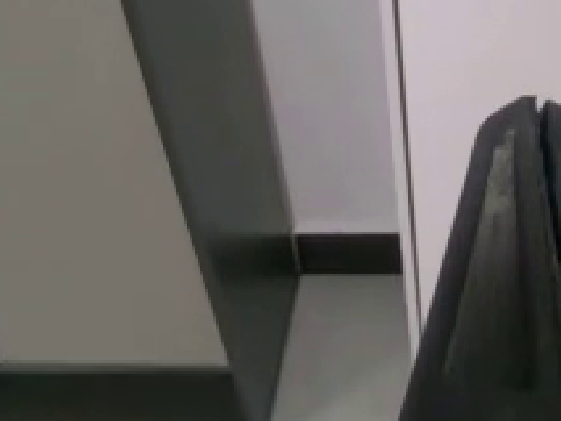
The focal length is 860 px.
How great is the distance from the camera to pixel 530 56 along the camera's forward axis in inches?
24.51

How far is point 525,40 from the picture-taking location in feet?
2.02

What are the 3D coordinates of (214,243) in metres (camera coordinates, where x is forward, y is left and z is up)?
(0.840, 0.055, -0.029)

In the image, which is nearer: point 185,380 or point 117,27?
point 117,27

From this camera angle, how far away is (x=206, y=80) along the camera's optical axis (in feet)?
2.64

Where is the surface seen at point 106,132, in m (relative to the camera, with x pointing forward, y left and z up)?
(0.736, 0.131, 0.062)

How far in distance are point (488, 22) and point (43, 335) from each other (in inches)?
21.66

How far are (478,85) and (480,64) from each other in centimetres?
1.8

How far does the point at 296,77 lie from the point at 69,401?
44.3 centimetres

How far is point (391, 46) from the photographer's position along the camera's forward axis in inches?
24.98

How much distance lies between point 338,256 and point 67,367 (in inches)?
14.12

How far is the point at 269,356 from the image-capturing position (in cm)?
103.3

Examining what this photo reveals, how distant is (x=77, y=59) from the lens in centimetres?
69.3

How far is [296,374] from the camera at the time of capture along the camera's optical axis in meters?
1.07

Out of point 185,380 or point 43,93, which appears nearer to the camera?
point 43,93

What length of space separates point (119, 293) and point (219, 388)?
0.23 m

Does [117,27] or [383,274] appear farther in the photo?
[383,274]

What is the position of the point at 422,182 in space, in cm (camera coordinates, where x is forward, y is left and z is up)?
(71.8, -11.7, 2.2)

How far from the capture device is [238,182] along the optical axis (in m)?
0.91

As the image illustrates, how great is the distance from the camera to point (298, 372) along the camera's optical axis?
1.07m

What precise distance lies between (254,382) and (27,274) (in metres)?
0.26
